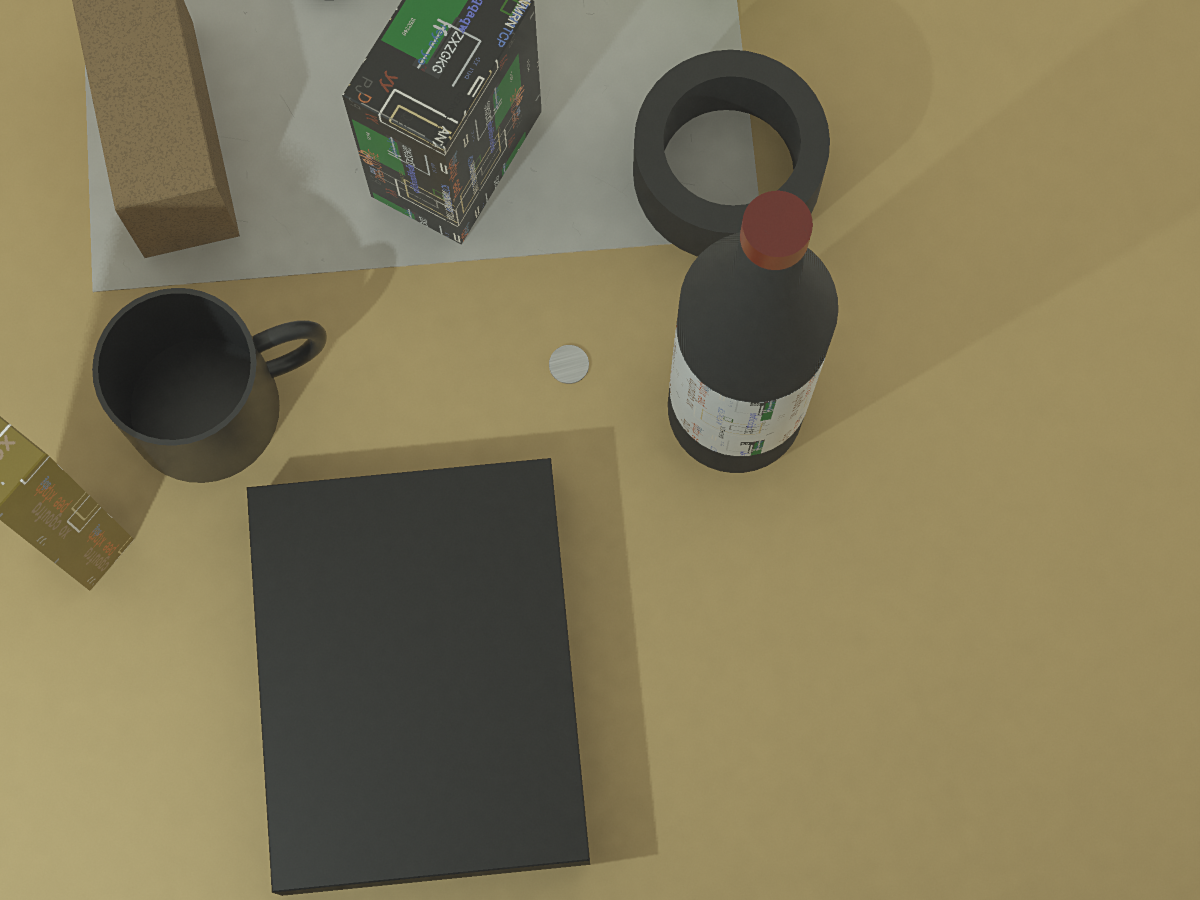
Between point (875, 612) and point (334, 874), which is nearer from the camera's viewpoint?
point (334, 874)

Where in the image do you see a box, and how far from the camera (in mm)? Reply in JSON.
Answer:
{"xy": [445, 106], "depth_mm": 1114}

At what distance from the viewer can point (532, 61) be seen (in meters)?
1.189

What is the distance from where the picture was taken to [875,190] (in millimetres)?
1260

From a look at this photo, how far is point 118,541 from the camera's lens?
1190 millimetres

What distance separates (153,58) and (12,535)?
10.72 inches

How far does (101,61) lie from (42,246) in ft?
0.400

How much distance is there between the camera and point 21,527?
41.47 inches

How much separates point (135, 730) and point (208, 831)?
0.068 meters

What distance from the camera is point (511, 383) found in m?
1.233

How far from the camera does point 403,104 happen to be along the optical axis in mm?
1114

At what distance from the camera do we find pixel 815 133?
121.6cm

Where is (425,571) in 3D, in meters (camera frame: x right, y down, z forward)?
(-0.093, 0.064, 1.167)

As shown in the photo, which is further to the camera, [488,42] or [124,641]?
[124,641]

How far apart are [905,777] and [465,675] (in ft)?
0.796

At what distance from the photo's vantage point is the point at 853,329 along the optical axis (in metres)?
1.241

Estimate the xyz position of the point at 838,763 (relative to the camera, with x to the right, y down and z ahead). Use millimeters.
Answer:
(128, 168, 1182)
